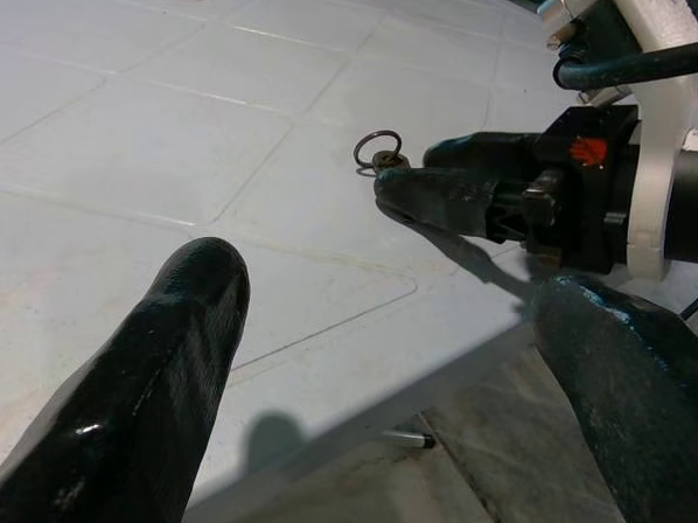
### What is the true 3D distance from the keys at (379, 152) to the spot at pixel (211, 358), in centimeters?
18.6

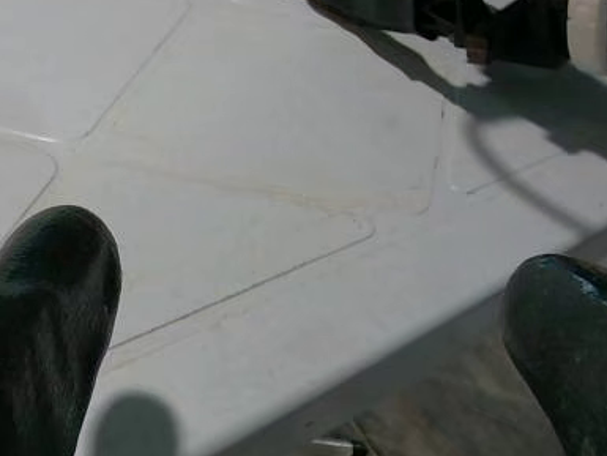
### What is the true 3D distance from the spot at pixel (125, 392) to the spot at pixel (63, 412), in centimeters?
6.3

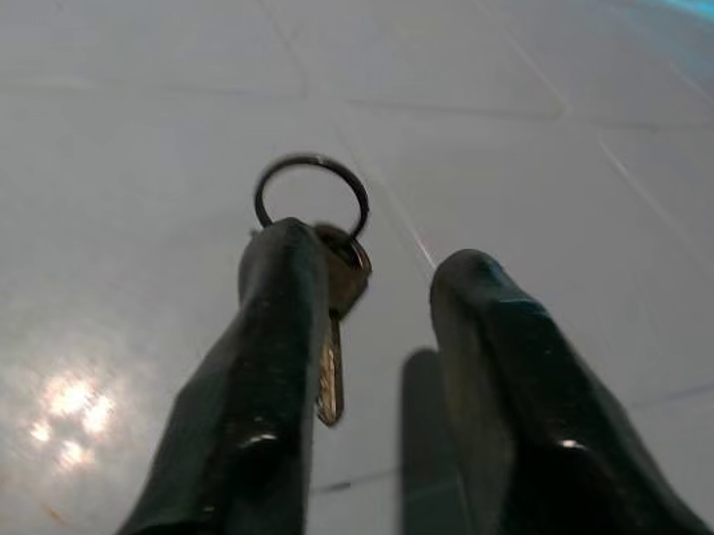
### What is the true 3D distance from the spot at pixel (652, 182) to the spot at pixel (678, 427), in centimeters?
10.2

